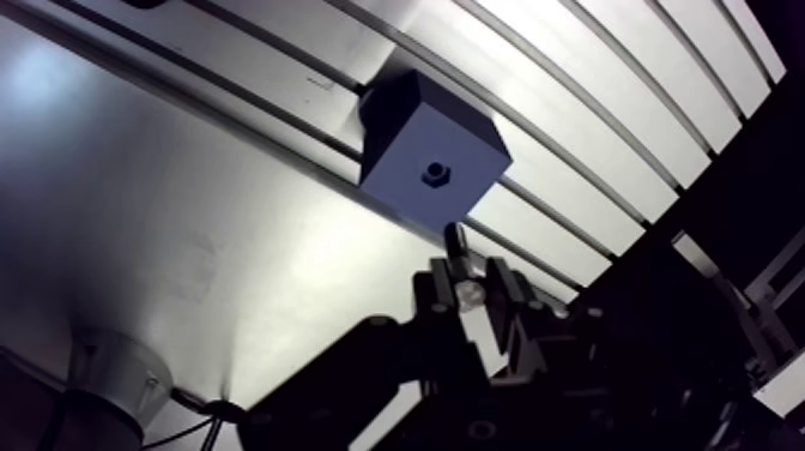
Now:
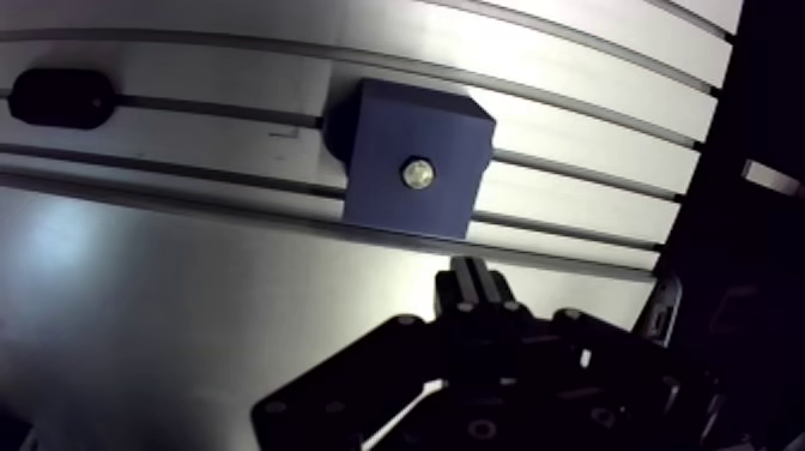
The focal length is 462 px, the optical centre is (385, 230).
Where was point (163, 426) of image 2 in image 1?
[94, 298]
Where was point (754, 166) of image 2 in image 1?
[684, 237]
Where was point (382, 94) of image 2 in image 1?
[433, 98]
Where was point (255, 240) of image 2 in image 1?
[258, 164]
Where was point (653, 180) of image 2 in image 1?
[602, 237]
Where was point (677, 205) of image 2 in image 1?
[609, 263]
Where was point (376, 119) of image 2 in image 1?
[423, 120]
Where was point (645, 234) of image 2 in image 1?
[575, 275]
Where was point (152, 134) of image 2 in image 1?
[199, 36]
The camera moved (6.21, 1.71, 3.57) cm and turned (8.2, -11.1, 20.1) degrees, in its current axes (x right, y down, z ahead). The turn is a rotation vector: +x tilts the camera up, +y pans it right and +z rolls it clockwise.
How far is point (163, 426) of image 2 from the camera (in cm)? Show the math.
Match in image 1: (94, 298)
Lens distortion: too large to triangulate
Depth by eye ≈ 43.9 cm
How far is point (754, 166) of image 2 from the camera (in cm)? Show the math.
Match in image 1: (684, 237)
Lens distortion: too large to triangulate
Depth by eye ≈ 133.6 cm
